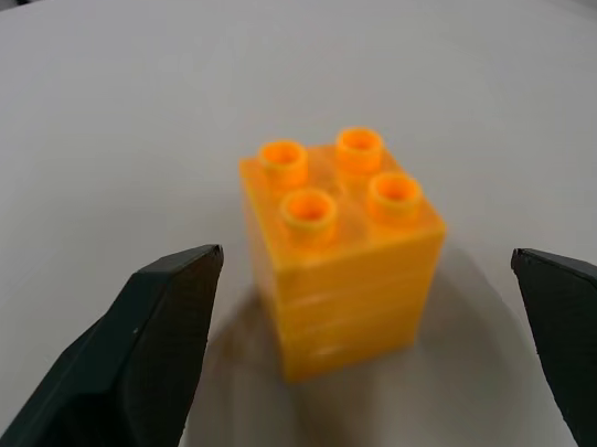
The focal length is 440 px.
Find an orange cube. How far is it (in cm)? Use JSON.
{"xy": [341, 247], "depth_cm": 8.2}
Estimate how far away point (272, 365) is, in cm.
10.5
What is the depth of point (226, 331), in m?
0.110
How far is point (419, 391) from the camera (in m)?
0.100
